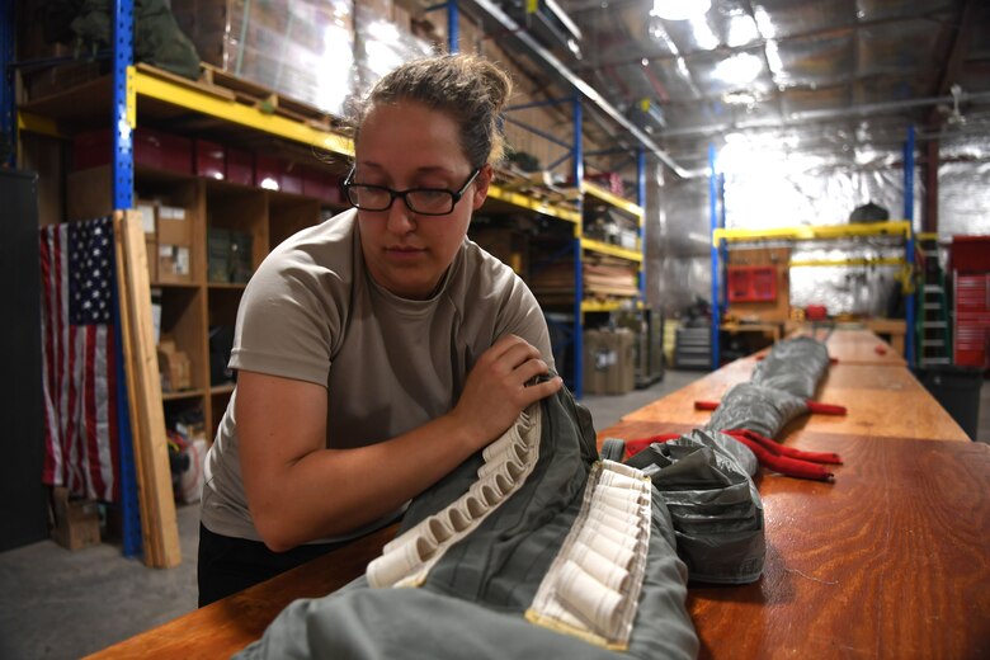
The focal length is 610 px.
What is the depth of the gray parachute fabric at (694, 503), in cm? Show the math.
Edge pixels: (697, 429), (698, 583)
Real size ≈ 21.8 cm
Size in pixels = sqrt((698 - 697)^2 + (583 - 429)^2) = 154 px
Distance from the camera = focal length * real size / size in pixels = 610 * 21.8 / 154 = 86.4 cm
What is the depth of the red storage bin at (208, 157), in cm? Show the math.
Edge pixels: (210, 141), (210, 178)
Real size ≈ 20.6 cm
Size in pixels = 178 - 141 = 37 px
Distance from the camera = focal length * real size / size in pixels = 610 * 20.6 / 37 = 339.6 cm
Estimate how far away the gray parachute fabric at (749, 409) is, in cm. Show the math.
Edge pixels: (719, 402), (805, 412)
Real size ≈ 23.6 cm
Size in pixels = sqrt((805 - 719)^2 + (412 - 402)^2) = 87 px
Distance from the camera = focal length * real size / size in pixels = 610 * 23.6 / 87 = 165.5 cm
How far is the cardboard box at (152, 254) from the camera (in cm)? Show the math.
Edge pixels: (150, 234), (155, 282)
Real size ≈ 26.5 cm
Size in pixels = sqrt((155 - 150)^2 + (282 - 234)^2) = 48 px
Distance from the camera = focal length * real size / size in pixels = 610 * 26.5 / 48 = 336.8 cm
